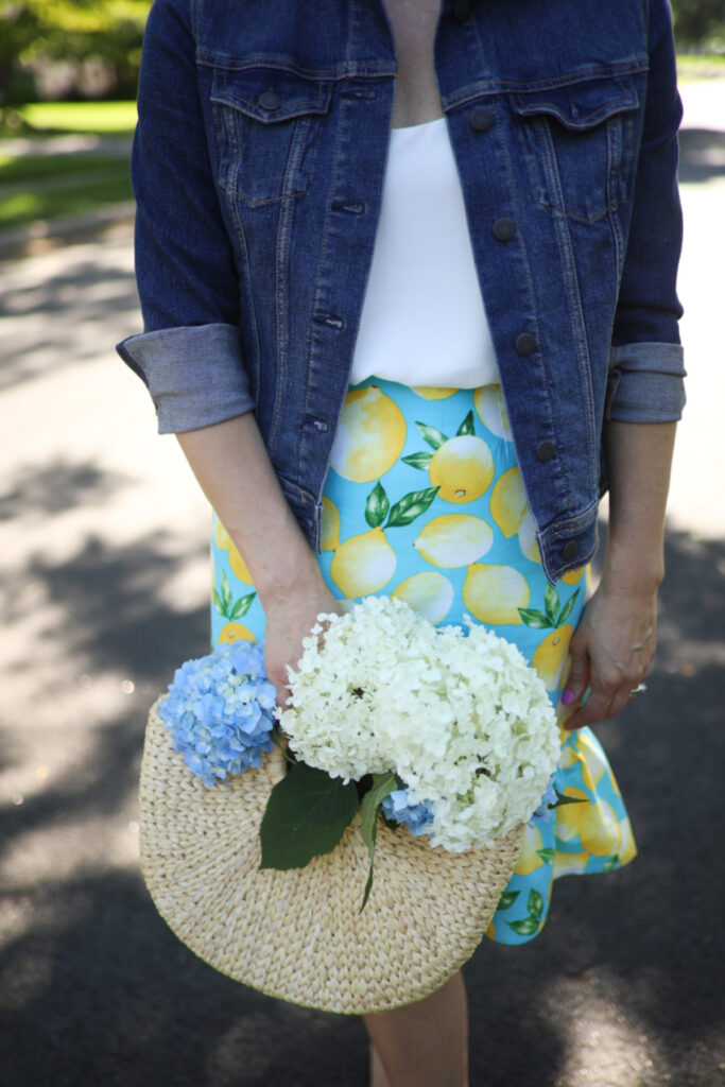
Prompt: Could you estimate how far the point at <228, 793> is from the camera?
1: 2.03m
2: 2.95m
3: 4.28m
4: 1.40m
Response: 4

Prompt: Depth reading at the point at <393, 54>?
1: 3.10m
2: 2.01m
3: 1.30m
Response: 3

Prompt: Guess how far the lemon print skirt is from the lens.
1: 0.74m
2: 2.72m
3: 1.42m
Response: 3

